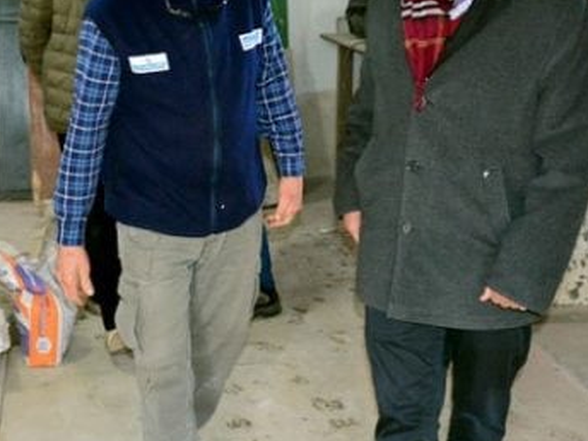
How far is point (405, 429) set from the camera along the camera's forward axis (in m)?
2.46

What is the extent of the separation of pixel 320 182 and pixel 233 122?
3.51m

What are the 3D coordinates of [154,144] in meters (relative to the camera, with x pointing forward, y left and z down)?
(2.56, 0.29, -0.16)

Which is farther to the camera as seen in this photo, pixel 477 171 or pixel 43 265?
pixel 43 265

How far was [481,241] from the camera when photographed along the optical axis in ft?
7.59

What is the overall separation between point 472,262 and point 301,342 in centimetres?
179

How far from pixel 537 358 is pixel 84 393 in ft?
4.68

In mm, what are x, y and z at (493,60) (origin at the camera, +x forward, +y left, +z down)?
(2226, -351, -283)

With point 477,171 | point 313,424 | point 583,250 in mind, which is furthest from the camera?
point 583,250

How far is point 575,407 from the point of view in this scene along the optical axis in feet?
11.8

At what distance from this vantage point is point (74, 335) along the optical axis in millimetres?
4049

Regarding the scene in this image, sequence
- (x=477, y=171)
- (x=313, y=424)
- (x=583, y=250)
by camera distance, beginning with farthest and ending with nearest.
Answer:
(x=583, y=250) > (x=313, y=424) > (x=477, y=171)

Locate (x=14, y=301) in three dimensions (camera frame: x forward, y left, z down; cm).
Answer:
(388, 89, 26)

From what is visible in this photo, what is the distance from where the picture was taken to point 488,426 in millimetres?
2477

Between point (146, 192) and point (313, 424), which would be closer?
point (146, 192)

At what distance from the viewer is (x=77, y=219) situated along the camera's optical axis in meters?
2.60

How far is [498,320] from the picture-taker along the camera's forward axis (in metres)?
2.35

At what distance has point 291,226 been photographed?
540cm

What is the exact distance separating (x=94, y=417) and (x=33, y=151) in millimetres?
2386

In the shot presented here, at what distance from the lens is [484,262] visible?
232 cm

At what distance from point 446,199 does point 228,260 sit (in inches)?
22.5

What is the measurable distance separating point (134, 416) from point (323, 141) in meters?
2.94

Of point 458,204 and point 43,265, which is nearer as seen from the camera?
point 458,204
